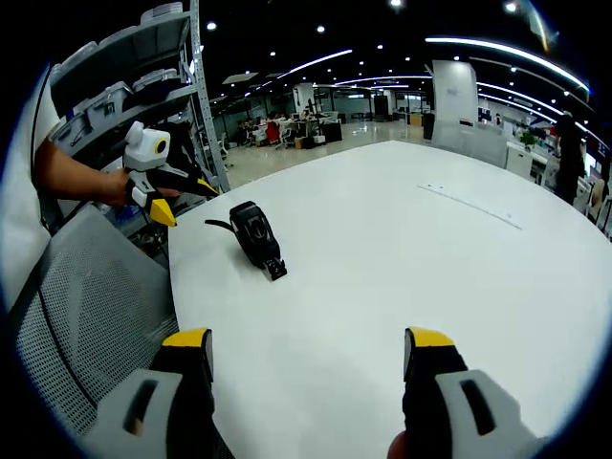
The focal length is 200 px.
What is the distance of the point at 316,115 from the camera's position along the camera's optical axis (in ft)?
14.840

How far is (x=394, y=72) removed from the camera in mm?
4364

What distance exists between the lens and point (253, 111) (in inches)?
207.82

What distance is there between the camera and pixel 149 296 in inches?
8.87

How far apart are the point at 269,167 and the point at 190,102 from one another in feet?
8.039

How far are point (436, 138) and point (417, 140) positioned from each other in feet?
13.158

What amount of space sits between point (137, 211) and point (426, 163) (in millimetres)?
1449

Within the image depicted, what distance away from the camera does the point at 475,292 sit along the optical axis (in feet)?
0.620

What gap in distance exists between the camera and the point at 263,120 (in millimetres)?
5216

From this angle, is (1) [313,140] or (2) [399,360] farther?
(1) [313,140]

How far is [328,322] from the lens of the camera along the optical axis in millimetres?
206

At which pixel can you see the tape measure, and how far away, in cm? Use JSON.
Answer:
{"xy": [255, 229], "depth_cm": 26.9}

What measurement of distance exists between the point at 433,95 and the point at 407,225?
6272mm

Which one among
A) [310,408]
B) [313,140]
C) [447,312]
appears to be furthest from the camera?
[313,140]

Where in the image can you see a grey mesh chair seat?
(87, 305)

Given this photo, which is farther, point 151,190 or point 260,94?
point 260,94

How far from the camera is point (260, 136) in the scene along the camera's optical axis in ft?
16.747

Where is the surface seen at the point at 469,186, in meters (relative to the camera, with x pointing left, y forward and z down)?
(-0.455, 0.431, -0.142)

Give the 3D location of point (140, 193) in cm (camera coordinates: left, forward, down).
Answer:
(24.1, 20.8, -6.1)
